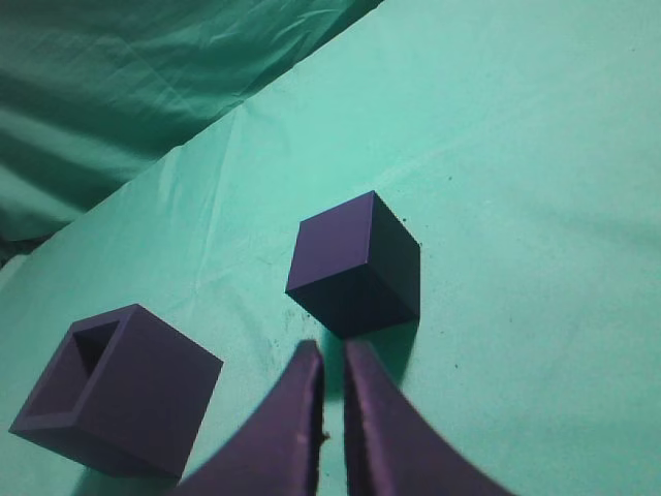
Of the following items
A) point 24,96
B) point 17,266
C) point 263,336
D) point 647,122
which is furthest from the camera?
point 17,266

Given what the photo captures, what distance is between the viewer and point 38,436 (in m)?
0.297

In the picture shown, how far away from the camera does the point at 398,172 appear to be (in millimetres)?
378

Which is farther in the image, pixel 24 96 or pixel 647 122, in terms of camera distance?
pixel 24 96

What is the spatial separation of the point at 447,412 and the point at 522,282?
74 mm

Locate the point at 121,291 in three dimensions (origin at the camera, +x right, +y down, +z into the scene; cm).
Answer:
(-23.3, 6.9, 56.1)

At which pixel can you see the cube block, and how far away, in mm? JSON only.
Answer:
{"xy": [353, 265], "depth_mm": 254}

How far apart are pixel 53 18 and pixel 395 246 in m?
0.644

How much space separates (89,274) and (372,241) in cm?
52.9

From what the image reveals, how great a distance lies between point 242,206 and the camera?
50.8cm

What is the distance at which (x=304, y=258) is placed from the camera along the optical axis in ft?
0.935

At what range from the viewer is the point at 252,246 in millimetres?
443

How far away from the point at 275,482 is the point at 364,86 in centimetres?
48.0

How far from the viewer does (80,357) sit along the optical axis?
0.348m

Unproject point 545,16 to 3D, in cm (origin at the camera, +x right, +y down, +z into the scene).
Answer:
(16.3, -16.4, 39.2)

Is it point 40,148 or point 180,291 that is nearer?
point 180,291

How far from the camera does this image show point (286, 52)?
71.6 cm

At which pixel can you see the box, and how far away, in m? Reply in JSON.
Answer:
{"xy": [119, 388], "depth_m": 0.292}

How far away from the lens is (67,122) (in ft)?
2.543
